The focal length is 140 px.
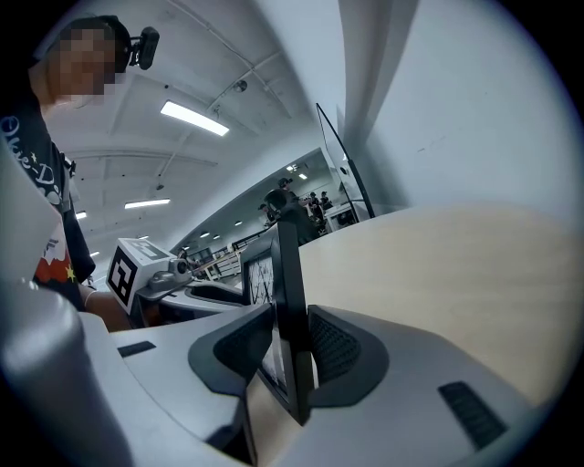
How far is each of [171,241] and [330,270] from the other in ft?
23.227

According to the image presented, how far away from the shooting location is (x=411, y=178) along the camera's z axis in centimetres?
65.9

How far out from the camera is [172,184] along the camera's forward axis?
11.315ft

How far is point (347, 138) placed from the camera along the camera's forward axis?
1.265 metres

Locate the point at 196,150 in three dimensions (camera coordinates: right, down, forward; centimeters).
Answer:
(-229.0, -208.5, 270.2)

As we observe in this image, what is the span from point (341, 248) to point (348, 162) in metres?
0.802

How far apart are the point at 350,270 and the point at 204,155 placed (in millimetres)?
4247

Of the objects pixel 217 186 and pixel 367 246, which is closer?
pixel 367 246

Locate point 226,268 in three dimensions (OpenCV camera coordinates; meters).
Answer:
(-2.156, 1.172, 4.441)

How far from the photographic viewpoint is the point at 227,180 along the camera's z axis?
365.7 cm

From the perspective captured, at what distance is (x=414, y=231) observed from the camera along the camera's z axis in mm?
330

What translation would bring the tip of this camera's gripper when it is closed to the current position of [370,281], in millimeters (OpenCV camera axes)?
(171, 41, 140)

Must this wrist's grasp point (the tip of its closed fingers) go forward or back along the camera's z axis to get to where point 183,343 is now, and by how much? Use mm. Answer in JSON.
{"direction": "back", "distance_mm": 65}

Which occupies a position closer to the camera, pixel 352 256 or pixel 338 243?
pixel 352 256

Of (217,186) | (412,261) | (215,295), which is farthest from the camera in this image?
(217,186)

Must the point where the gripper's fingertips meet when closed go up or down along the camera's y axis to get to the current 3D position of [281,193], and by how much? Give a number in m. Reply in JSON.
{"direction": "up", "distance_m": 0.348}

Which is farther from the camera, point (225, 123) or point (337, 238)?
point (225, 123)

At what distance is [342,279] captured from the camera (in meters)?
0.303

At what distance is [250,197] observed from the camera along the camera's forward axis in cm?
398.9

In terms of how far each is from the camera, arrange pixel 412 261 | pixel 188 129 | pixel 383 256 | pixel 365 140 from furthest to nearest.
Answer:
pixel 188 129 > pixel 365 140 > pixel 383 256 > pixel 412 261

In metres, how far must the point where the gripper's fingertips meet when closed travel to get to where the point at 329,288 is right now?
0.223

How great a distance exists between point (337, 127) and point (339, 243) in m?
1.385

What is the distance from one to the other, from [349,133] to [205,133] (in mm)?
2958

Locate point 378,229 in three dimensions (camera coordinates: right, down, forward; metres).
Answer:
(0.371, -0.023, 0.511)

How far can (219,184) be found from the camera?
147.80 inches

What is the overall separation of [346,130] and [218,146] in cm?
332.5

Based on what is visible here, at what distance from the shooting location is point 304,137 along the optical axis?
2832mm
